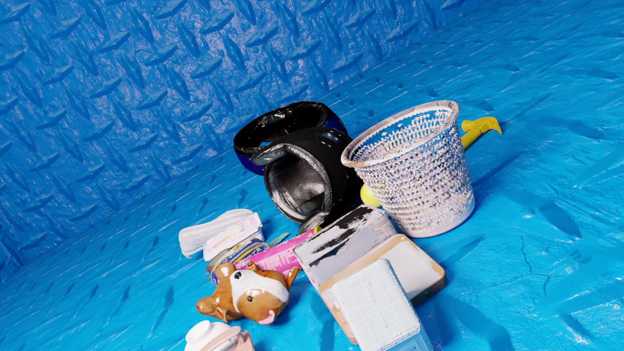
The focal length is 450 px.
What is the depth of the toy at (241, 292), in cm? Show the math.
Opposite edges: (196, 307), (300, 269)
True size ≈ 21.2 cm
Apparent size = √((300 - 196)² + (307 - 269)²) = 111 px
Distance = focal length × true size / apparent size = 450 × 21.2 / 111 = 85.9 cm
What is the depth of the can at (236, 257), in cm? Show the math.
Opposite edges: (210, 279), (264, 241)
True size ≈ 15.3 cm
Apparent size = √((264 - 210)² + (279 - 241)²) = 66 px
Distance = focal length × true size / apparent size = 450 × 15.3 / 66 = 104.3 cm
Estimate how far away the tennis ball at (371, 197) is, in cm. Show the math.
Opposite edges: (362, 184), (380, 207)
True size ≈ 6.5 cm
Apparent size = √((380 - 362)² + (207 - 184)²) = 29 px
Distance = focal length × true size / apparent size = 450 × 6.5 / 29 = 100.9 cm
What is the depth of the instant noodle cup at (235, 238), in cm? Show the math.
Opposite edges: (202, 249), (262, 225)
True size ≈ 17.4 cm
Apparent size = √((262 - 202)² + (249 - 225)²) = 65 px
Distance = focal length × true size / apparent size = 450 × 17.4 / 65 = 120.5 cm
